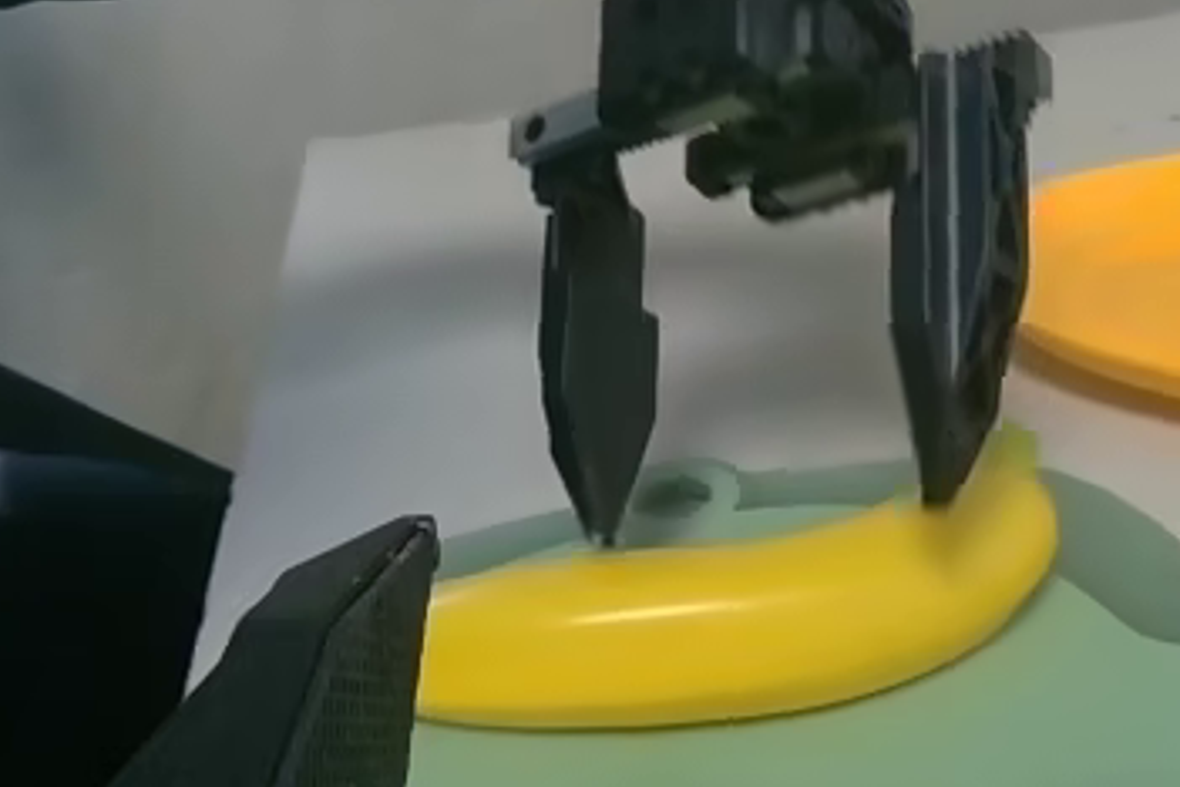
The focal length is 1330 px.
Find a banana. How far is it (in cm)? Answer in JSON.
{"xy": [825, 617], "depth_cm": 25.5}
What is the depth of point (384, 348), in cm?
43.4
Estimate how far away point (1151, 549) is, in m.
0.29
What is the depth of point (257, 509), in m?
0.35
